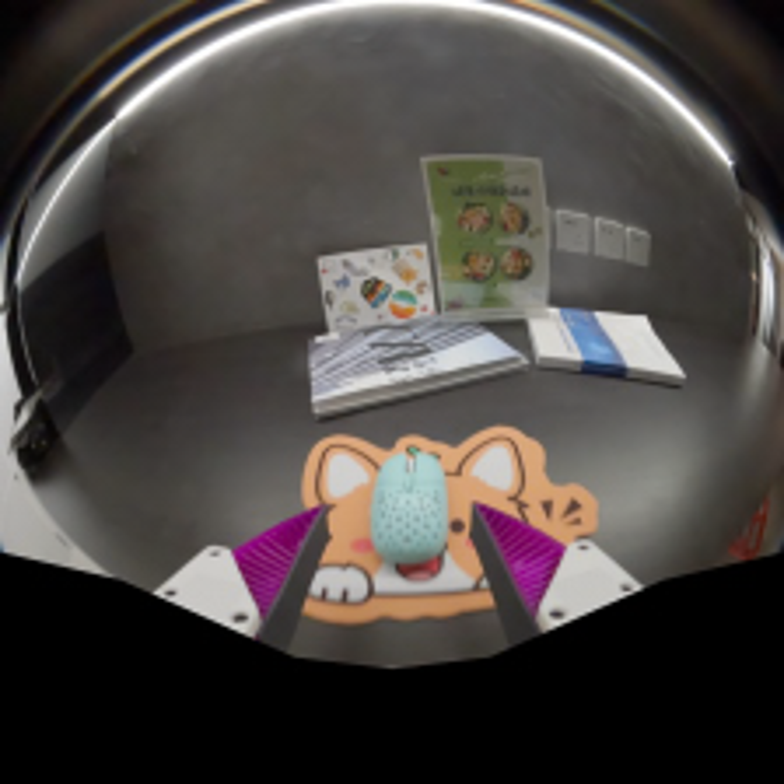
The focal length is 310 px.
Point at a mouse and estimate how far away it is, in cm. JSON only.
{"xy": [411, 512], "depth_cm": 20.1}
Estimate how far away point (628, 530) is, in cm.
18.5
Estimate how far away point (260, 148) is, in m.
0.423
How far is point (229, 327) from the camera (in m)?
0.648
